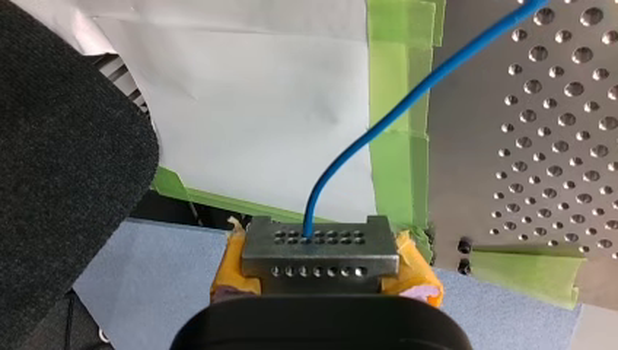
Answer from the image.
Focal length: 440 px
Of the perforated table at 554,162 and the spot at pixel 445,283, nearest the camera position is the perforated table at 554,162.
The picture puts the spot at pixel 599,223 at a depth of 0.292 meters.
The distance between the lens and the green tape at 397,44 is 0.261 meters.
Along the camera's viewing axis, the spot at pixel 112,203 is 0.433 meters out.
